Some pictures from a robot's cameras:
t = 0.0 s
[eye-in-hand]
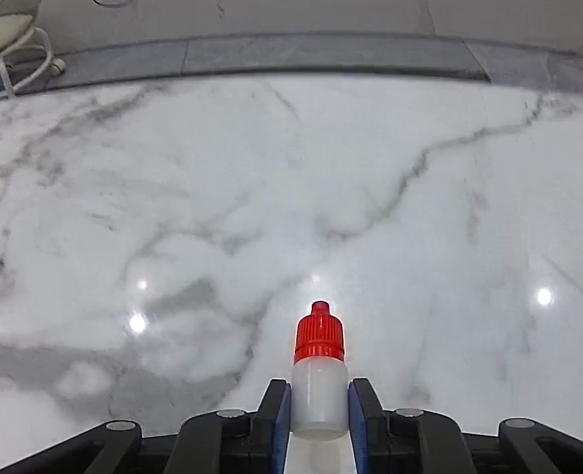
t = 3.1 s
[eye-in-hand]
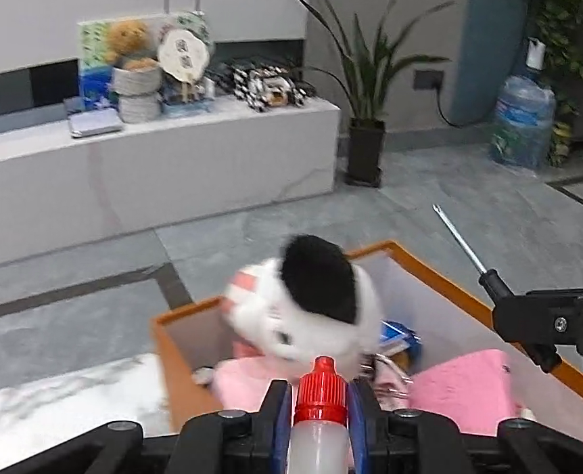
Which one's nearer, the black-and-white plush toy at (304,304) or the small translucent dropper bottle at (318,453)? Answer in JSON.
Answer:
{"result": "small translucent dropper bottle"}
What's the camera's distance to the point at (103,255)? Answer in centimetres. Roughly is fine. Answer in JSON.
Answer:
{"result_cm": 134}
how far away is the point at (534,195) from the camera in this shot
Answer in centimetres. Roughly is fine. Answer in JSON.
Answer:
{"result_cm": 182}
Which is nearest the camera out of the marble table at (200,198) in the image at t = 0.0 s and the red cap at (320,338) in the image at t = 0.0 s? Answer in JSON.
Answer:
{"result": "red cap"}
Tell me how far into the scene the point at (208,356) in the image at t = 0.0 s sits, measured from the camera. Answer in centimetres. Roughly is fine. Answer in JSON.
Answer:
{"result_cm": 23}
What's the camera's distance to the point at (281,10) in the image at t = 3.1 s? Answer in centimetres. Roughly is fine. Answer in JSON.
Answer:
{"result_cm": 159}
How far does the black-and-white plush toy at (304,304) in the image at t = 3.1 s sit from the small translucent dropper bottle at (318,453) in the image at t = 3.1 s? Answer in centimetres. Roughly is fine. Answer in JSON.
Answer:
{"result_cm": 13}
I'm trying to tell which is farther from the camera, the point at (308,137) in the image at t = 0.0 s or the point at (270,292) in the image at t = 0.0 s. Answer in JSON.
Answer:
{"result": "point at (308,137) in the image at t = 0.0 s"}
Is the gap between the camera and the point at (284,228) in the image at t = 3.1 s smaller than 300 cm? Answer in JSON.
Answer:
{"result": true}
